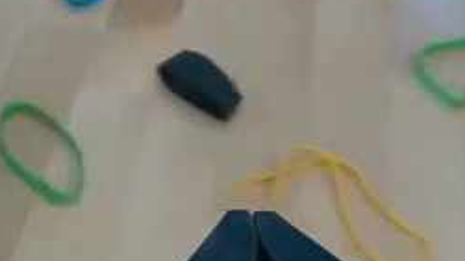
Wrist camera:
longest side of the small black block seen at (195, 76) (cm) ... 5
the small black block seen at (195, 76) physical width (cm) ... 3
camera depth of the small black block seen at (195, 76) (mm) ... 357
